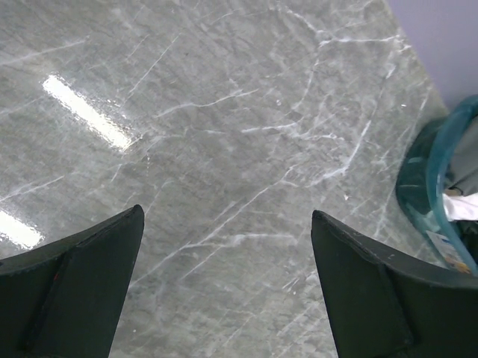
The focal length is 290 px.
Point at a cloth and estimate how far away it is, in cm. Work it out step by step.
Location: (460, 208)
Opposite edges: (460, 196), (460, 219)
Span in pixels = 219 - 196 = 23 px
Real span ≈ 3.6 cm
Distance from the camera = focal length · real span / span in pixels = 290 · 3.6 / 23 = 45.4 cm
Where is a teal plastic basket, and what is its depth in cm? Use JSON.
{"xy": [420, 182], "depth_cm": 44.6}
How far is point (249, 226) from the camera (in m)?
0.363
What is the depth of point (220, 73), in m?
0.339
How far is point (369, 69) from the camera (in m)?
0.449
